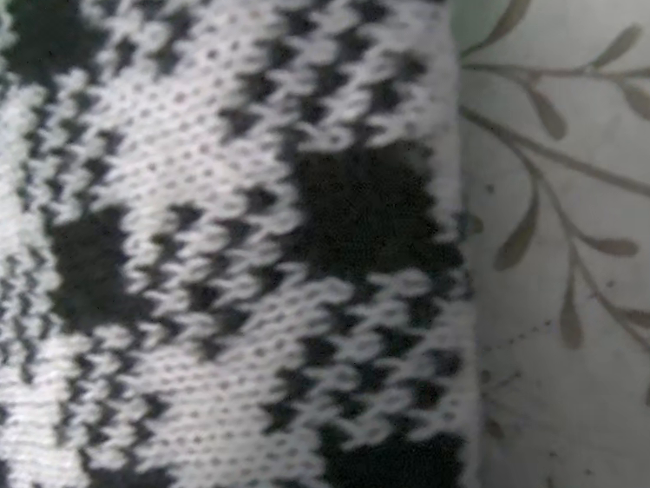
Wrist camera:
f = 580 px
How far from the point at (336, 213) is the point at (335, 419) in inches?
=> Straight line: 1.0 inches.
The point at (642, 254) and the point at (446, 228): distance in inches?
=> I'd say 1.5 inches.
In this picture, how far from the camera is the point at (499, 186) in inches?
=> I'd estimate 4.1 inches.
The point at (336, 213) — depth in inches?
=> Approximately 2.9 inches.
Depth of the point at (1, 64) from the viewer in inches?
=> Roughly 3.9 inches from the viewpoint.
Find the distance between the point at (642, 254) and the camera. In inches, please.
=> Depth: 3.6 inches.
Tell me if the point at (184, 286) is beyond 4.6 inches from the camera. Answer yes or no.
=> no
